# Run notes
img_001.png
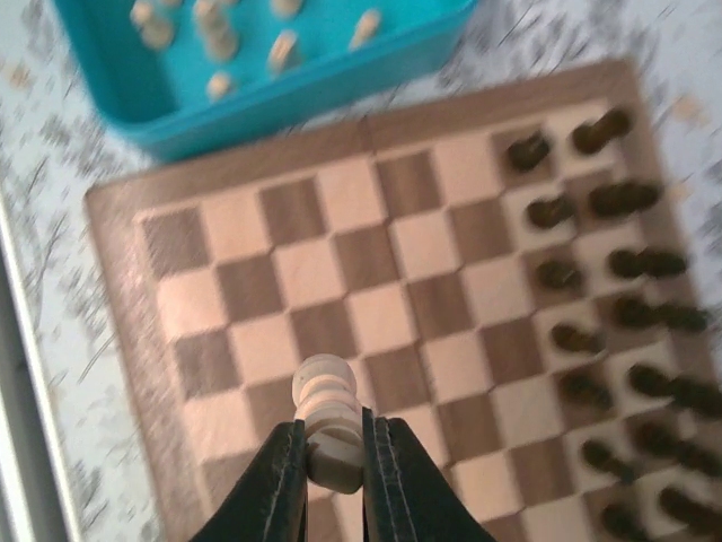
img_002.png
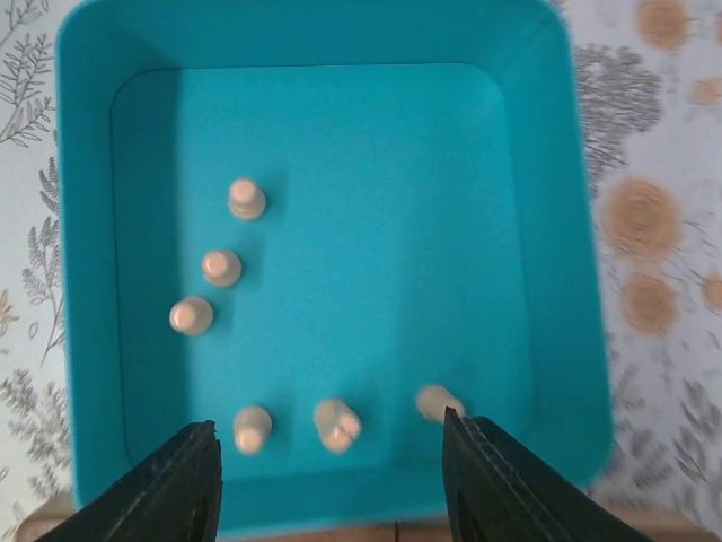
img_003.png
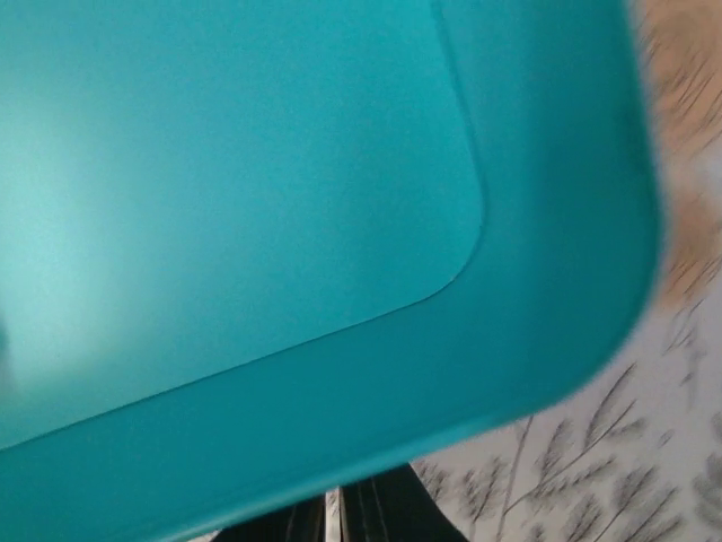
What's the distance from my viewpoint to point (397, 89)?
The z-distance from the camera to point (397, 89) is 117 millimetres.

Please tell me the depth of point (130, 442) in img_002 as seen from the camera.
From the look of it, point (130, 442) in img_002 is 199 millimetres from the camera.

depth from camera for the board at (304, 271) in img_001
The distance between the lens and the board at (304, 271) in img_001 is 237 millimetres.

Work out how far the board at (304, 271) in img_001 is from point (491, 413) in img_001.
As the crow flies, the board at (304, 271) in img_001 to point (491, 413) in img_001 is 116 millimetres.

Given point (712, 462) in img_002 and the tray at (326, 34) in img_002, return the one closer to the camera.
Out of point (712, 462) in img_002 and the tray at (326, 34) in img_002, closest to the camera is the tray at (326, 34) in img_002.

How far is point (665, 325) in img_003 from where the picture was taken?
The photo places point (665, 325) in img_003 at a depth of 126 millimetres.

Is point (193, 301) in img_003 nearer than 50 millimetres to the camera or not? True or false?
False.

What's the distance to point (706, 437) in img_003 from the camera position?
Point (706, 437) in img_003 is at a depth of 135 millimetres.

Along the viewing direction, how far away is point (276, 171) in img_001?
The depth of point (276, 171) in img_001 is 238 millimetres.

